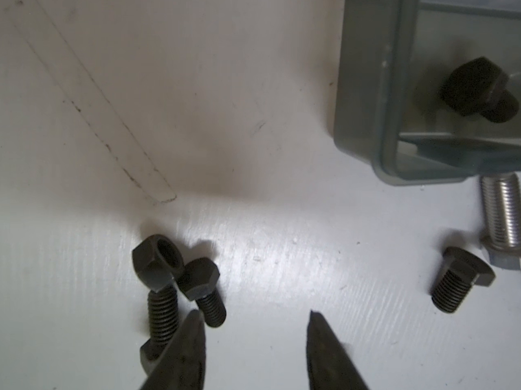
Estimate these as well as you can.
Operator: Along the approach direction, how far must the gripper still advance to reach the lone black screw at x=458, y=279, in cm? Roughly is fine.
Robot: 5 cm
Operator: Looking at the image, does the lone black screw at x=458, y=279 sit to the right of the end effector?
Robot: yes
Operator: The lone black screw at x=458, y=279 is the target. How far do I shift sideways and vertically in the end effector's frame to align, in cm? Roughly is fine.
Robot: 11 cm right and 3 cm down
